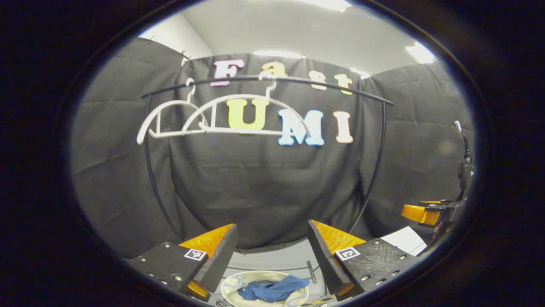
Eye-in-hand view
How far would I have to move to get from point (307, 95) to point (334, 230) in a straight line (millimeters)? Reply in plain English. approx 1036 mm
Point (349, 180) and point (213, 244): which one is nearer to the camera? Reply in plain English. Point (213, 244).
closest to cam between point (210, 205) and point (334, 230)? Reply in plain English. Looks like point (334, 230).
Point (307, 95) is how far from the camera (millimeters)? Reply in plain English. 925 mm, roughly.
